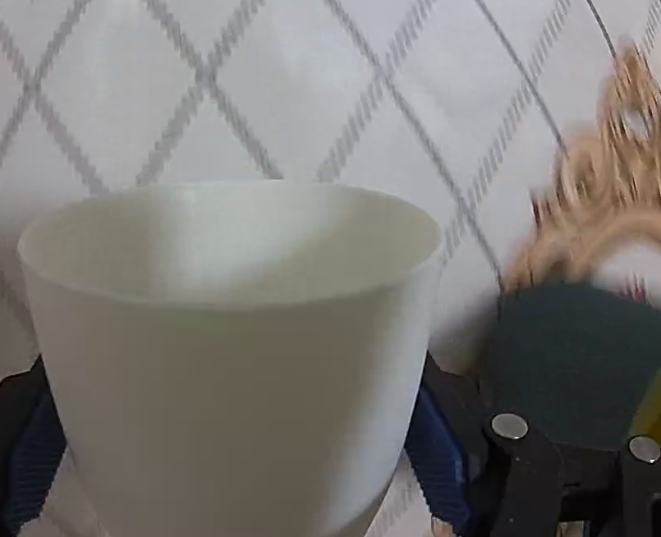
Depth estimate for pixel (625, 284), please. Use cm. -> From the lens, pixel (625, 284) is about 23.6 cm away.
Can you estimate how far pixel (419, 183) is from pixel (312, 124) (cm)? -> As the crow flies, pixel (312, 124) to pixel (419, 183) is 5.0 cm.
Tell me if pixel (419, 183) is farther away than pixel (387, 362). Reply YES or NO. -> YES
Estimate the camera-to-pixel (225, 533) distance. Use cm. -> Pixel (225, 533) sits 8.1 cm from the camera.
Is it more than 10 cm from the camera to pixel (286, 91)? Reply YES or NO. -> YES
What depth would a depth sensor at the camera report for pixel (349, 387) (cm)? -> The camera sees pixel (349, 387) at a depth of 7.5 cm.
